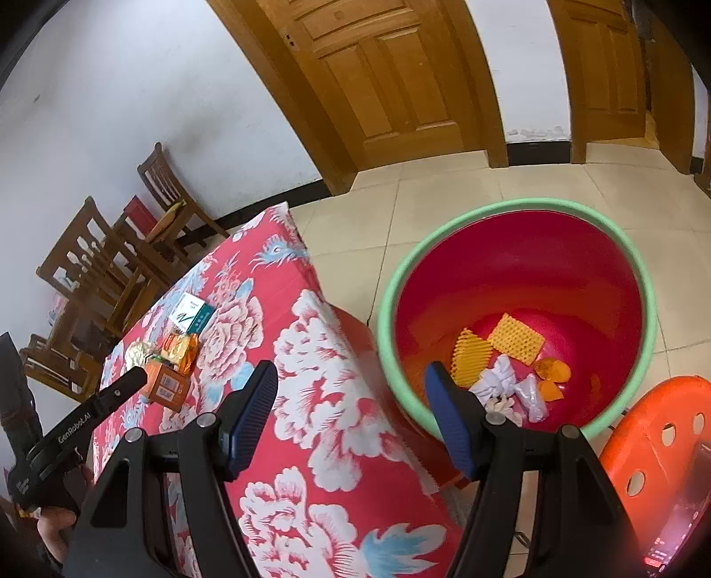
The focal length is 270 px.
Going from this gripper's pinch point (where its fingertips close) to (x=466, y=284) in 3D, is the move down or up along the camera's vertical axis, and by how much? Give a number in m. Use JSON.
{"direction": "up", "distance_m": 0.049}

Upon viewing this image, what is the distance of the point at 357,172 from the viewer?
157.0 centimetres

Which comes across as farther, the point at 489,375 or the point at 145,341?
the point at 145,341

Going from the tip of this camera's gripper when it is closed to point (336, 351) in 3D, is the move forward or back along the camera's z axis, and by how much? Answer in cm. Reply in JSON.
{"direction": "forward", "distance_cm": 8.2}

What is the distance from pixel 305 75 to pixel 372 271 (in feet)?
3.662

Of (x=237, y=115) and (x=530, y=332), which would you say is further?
(x=237, y=115)

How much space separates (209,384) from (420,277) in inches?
9.74

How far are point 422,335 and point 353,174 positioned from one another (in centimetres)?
144.2

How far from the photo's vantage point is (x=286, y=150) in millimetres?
1320

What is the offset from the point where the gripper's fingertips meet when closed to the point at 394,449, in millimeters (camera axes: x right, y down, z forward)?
(25, 60, 21)

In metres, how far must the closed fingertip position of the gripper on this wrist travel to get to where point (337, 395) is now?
0.069

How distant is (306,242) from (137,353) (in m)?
1.117

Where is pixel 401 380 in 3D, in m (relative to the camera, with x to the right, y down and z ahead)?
(0.036, 0.064, 0.195)

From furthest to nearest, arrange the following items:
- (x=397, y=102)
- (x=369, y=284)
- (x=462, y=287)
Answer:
1. (x=397, y=102)
2. (x=369, y=284)
3. (x=462, y=287)

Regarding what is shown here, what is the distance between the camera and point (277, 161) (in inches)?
54.89

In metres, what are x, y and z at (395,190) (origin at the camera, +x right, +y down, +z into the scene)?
(0.212, -0.520, 1.294)

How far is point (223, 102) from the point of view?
107.9cm

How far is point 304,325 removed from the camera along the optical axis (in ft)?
0.792

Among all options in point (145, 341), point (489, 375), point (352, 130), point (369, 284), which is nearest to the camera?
point (489, 375)

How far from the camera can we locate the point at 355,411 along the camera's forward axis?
0.173 m

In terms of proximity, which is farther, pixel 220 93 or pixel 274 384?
pixel 220 93

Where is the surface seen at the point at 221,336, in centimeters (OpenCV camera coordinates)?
(-15.1, 4.8, 28.6)

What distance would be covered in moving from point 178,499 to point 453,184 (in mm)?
1368

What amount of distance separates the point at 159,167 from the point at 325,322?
195.4 cm

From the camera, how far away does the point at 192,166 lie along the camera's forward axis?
147.3cm

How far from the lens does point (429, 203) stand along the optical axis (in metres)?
1.135

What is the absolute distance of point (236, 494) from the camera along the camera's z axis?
163 mm
